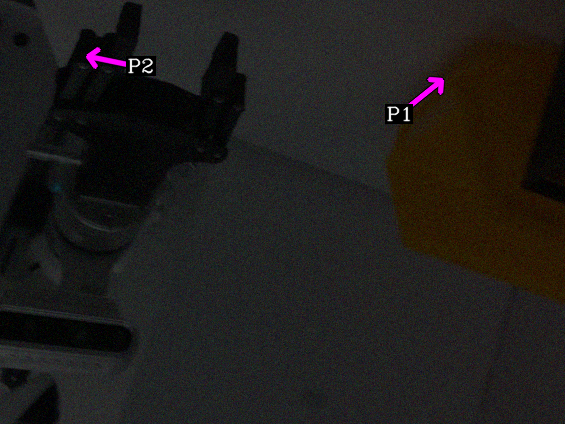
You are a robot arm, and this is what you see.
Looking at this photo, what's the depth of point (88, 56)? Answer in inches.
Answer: ~14.9 inches.
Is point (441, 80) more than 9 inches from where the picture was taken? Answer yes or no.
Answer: Yes.
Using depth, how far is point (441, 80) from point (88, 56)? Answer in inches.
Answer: ~10.6 inches.
